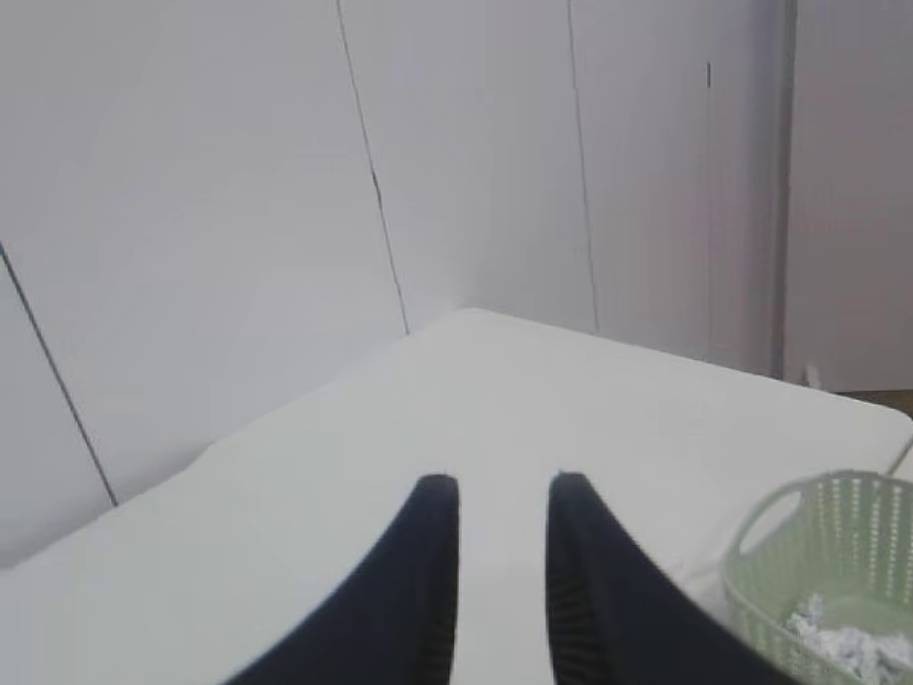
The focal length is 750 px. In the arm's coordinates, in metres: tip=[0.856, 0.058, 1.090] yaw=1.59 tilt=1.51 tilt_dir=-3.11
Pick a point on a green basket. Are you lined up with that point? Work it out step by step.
Green basket: pixel (778, 594)
Spot straight below the gripper: below the picture
Error right in the picture: about 0.144 m
Error up in the picture: about 0.268 m
Picture right, in the arm's axes = (cos(yaw), sin(yaw)) = (cos(1.59), sin(1.59)) = (-0.019, 1.000)
Picture up, in the arm's axes = (-sin(yaw), cos(yaw)) = (-1.000, -0.019)
Move = error right * picture right + error up * picture up = 0.144 * (-0.019, 1.000) + 0.268 * (-1.000, -0.019) = (-0.271, 0.139) m
Target = tip + move = (0.856, 0.058) + (-0.271, 0.139) = (0.585, 0.197) m
Length of the move = sqrt((-0.271)^2 + 0.139^2) = 0.305 m
Lined up (within 0.02 m)? 0.305 >= 0.02, so no
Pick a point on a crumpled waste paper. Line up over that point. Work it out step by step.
Crumpled waste paper: pixel (854, 652)
Spot straight below the gripper: below the picture
Error right in the picture: about 0.163 m
Error up in the picture: about 0.205 m
Picture right, in the arm's axes = (cos(yaw), sin(yaw)) = (cos(1.59), sin(1.59)) = (-0.019, 1.000)
Picture up, in the arm's axes = (-sin(yaw), cos(yaw)) = (-1.000, -0.019)
Move = error right * picture right + error up * picture up = 0.163 * (-0.019, 1.000) + 0.205 * (-1.000, -0.019) = (-0.208, 0.159) m
Target = tip + move = (0.856, 0.058) + (-0.208, 0.159) = (0.648, 0.217) m
Length of the move = sqrt((-0.208)^2 + 0.159^2) = 0.262 m
Lined up already (within 0.02 m)? 0.262 >= 0.02, so no
